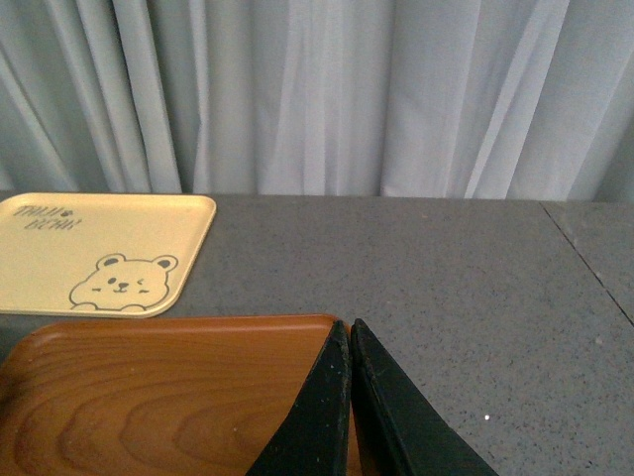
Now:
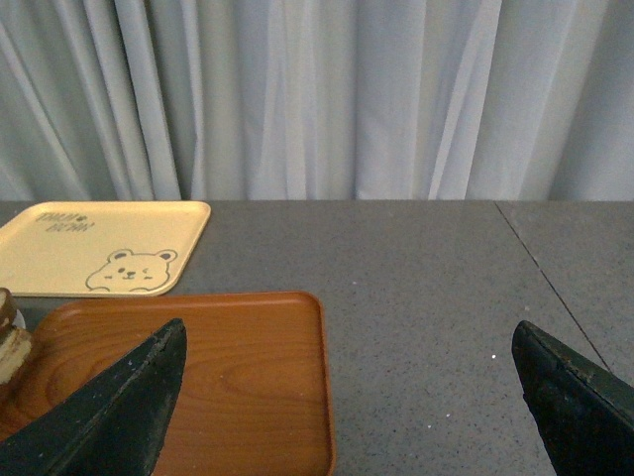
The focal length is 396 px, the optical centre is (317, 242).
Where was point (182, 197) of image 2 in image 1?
[183, 190]
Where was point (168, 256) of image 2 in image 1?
[168, 263]
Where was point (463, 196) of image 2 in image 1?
[504, 195]
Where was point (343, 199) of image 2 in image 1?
[367, 196]
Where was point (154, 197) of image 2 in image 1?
[150, 189]
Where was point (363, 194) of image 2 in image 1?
[390, 190]
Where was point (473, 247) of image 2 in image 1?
[522, 258]
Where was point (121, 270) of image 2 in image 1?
[111, 280]
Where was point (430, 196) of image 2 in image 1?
[466, 194]
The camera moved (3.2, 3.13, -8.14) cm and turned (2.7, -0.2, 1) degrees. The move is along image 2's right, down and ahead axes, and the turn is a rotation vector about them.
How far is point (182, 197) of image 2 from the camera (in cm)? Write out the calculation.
Same point in image 1: (183, 190)
Lens distortion: small
Without the rotation = (183, 190) rotated by (-2.7, 0.2, -1) degrees = (184, 211)
Parallax in y = 211 - 197 = 14 px
Pixels from centre = 211 - 242 = -31 px
Depth = (focal length * move down - pixels from centre * move ahead) / parallax = (396 * 3.13 - (-31) * (-8.14)) / 14 = (1239.48 - 252.34) / 14 = 987.14 / 14 = 70.5 cm
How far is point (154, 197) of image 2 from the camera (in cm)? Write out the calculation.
Same point in image 1: (150, 189)
Lens distortion: small
Without the rotation = (150, 189) rotated by (-2.7, 0.2, -1) degrees = (152, 211)
Parallax in y = 211 - 197 = 14 px
Pixels from centre = 211 - 242 = -31 px
Depth = (focal length * move down - pixels from centre * move ahead) / parallax = (396 * 3.13 - (-31) * (-8.14)) / 14 = (1239.48 - 252.34) / 14 = 987.14 / 14 = 70.5 cm
